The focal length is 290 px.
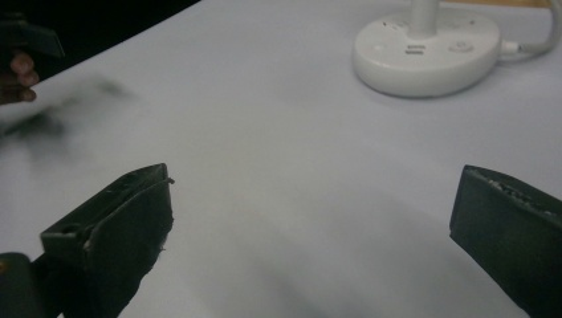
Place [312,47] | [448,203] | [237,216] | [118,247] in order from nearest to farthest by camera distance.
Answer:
[118,247] → [448,203] → [237,216] → [312,47]

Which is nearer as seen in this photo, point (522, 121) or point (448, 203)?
point (448, 203)

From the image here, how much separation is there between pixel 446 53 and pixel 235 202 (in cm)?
19.7

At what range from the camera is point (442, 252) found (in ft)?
0.497

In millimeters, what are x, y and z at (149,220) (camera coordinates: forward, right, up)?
(75, -34, -16)

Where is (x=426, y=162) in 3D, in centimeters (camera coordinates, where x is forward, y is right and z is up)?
(19.4, 9.8, -0.2)

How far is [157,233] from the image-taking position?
7.9 centimetres

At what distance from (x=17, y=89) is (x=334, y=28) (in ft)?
1.268

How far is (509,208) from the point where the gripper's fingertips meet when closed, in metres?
0.064

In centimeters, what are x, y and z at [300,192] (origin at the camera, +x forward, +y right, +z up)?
(20.0, 1.4, -2.4)

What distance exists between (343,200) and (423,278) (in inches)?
2.46

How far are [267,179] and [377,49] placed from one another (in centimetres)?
15.0

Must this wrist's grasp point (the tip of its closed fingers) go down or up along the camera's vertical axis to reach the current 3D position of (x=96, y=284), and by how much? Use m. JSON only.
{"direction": "down", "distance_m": 0.019}

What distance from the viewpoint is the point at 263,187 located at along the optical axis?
210mm

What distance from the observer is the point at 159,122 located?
30.3cm

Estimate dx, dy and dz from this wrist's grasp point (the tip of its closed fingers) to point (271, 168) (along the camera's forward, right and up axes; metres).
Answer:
(0.109, -0.016, -0.001)

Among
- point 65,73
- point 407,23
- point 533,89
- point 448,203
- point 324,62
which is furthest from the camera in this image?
point 65,73

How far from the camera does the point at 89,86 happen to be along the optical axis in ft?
1.338

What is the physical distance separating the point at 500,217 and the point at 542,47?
25.3cm

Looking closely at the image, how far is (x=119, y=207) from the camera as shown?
0.065 m

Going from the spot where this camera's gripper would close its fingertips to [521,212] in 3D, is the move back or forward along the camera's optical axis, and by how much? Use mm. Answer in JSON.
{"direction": "back", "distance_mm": 47}

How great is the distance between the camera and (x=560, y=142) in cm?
18.1

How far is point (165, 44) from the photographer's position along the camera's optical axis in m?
0.460

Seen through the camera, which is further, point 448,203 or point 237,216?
point 237,216

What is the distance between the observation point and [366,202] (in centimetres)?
18.3

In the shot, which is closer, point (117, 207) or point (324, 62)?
point (117, 207)
